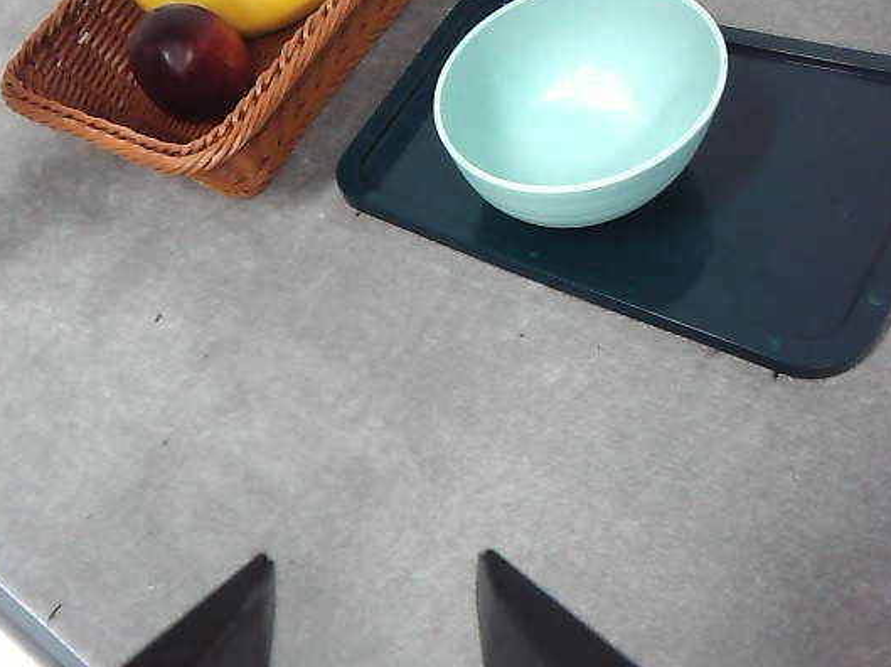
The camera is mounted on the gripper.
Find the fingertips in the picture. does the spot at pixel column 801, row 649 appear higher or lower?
Lower
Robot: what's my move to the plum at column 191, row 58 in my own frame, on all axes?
Left: 9.8 cm, up: 9.3 cm, forward: 34.5 cm
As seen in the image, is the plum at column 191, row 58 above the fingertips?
Yes
